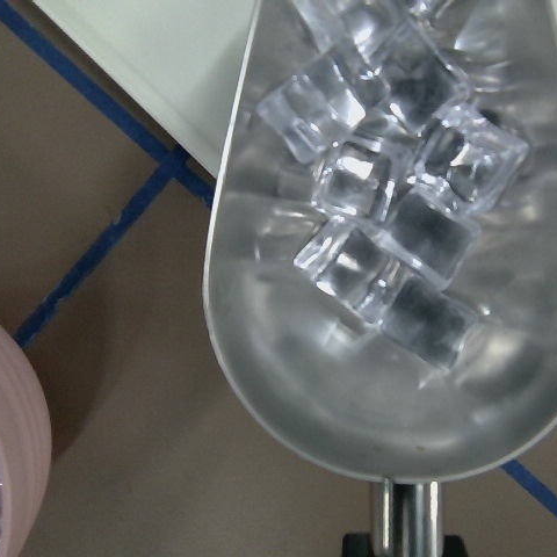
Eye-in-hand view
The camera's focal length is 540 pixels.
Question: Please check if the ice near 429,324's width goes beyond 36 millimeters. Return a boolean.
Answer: False

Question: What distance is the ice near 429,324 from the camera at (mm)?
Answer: The distance between the lens and the ice near 429,324 is 122 millimeters.

